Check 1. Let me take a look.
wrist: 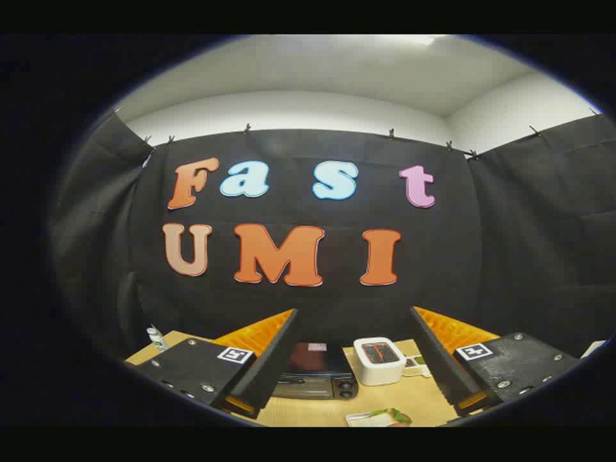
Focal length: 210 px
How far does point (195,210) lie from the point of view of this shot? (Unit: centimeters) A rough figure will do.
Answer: ~81 cm.
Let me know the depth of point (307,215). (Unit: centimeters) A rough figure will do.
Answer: ~80 cm.
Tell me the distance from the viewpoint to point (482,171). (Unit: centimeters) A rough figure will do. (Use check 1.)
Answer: ~79 cm.
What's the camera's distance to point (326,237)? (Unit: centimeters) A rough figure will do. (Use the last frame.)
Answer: ~78 cm.
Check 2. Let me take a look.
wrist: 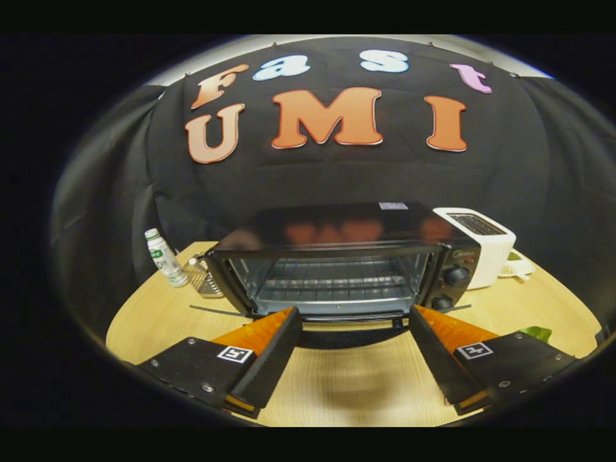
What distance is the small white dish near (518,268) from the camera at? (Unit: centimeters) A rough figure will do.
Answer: ~32 cm.
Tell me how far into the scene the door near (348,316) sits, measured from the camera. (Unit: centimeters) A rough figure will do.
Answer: ~31 cm.
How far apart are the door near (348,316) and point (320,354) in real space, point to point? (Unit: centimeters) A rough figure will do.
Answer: ~9 cm.
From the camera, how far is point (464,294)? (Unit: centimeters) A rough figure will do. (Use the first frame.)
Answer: ~74 cm.
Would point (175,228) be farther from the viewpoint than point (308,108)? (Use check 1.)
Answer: Nope.
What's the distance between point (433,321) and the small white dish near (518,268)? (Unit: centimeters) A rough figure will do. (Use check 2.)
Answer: ~50 cm.
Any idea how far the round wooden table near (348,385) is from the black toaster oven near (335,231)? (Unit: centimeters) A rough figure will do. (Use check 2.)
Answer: ~27 cm.
